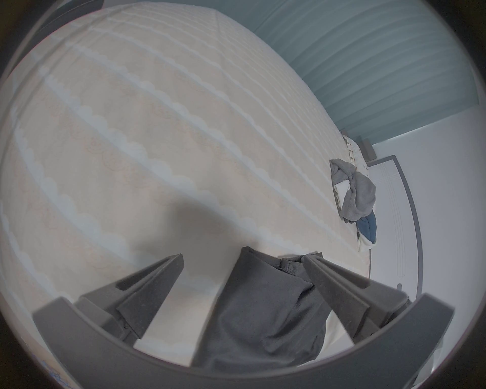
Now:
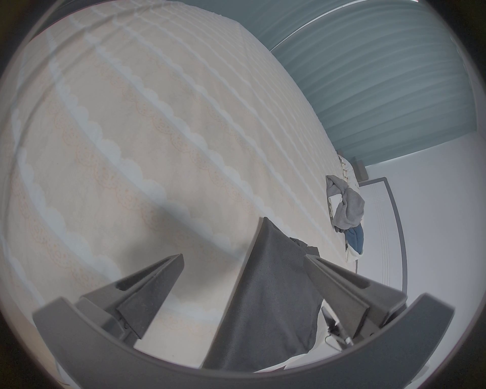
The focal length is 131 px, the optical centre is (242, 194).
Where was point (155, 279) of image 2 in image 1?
on the gripper
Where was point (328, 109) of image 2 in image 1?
[326, 85]
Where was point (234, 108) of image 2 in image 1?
[192, 96]
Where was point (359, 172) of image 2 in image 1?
[366, 151]
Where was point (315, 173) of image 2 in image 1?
[316, 159]
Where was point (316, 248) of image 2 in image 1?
[319, 252]
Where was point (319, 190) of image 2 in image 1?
[321, 179]
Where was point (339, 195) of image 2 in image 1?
[346, 182]
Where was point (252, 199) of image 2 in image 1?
[219, 213]
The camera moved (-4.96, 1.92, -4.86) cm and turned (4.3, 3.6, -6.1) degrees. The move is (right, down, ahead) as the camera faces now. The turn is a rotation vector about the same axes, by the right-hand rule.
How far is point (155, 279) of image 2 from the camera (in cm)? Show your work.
Match in image 1: it moves with the camera, so can't triangulate
Depth by eye ≈ 5.7 cm
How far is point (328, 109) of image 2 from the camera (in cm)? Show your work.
Match in image 1: (326, 85)
Lens distortion: too large to triangulate
Depth by eye ≈ 103.7 cm
